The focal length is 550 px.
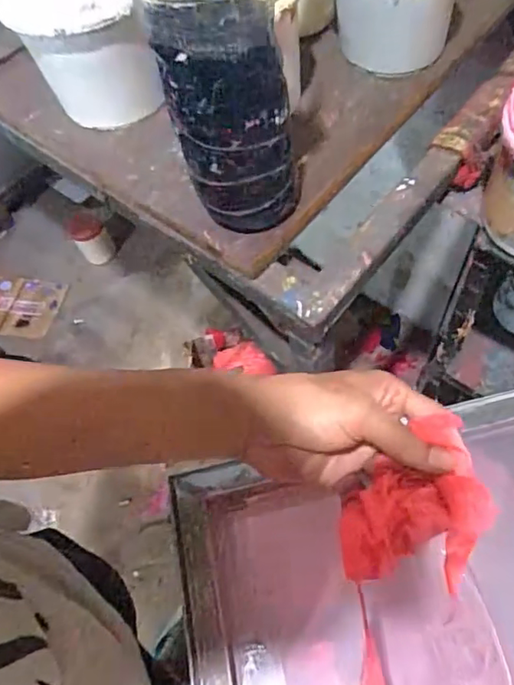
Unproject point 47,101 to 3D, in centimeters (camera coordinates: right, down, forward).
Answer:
(-20.6, -24.3, 56.3)

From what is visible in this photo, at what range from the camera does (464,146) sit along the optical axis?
0.493 metres

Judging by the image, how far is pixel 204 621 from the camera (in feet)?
2.084

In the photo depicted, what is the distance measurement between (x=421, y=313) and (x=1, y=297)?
129.9 centimetres

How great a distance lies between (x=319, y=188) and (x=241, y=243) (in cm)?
8.5

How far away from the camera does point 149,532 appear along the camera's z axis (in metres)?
1.420

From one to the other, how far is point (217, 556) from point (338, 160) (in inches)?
18.43

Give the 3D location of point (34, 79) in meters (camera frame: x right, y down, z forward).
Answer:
(-0.228, -0.275, 0.586)

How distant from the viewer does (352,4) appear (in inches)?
18.87

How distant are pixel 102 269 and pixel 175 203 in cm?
143.4

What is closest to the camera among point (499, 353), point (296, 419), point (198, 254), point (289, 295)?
point (296, 419)

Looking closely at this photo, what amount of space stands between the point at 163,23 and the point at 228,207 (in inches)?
5.81

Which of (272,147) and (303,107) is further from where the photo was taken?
(303,107)

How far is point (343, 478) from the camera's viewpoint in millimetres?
350

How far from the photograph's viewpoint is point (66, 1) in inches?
16.79

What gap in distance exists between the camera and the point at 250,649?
0.615 metres

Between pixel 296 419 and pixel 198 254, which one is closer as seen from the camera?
pixel 296 419

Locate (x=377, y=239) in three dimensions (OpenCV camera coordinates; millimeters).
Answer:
(105, -90, 459)

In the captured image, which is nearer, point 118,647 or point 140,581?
point 118,647

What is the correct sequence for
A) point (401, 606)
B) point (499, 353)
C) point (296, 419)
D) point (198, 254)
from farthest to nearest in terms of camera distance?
point (499, 353)
point (401, 606)
point (198, 254)
point (296, 419)

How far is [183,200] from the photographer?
1.575ft

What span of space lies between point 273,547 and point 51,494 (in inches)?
39.29

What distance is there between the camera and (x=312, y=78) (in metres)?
0.532
